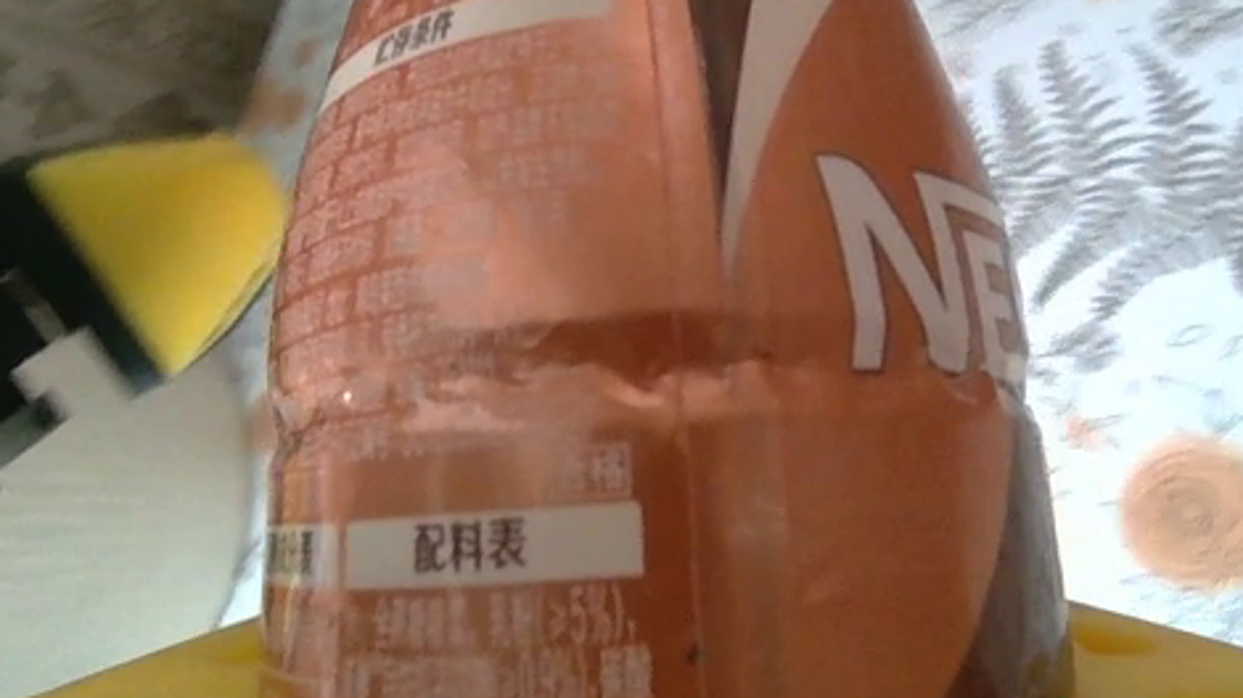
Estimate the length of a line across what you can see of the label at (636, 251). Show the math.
True span ≈ 5.0 cm
Opposite edges: (284, 251), (1008, 251)
Apparent span = 1008 - 284 = 724 px
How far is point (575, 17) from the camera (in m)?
0.065
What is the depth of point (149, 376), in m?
0.235
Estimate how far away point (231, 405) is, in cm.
63.3
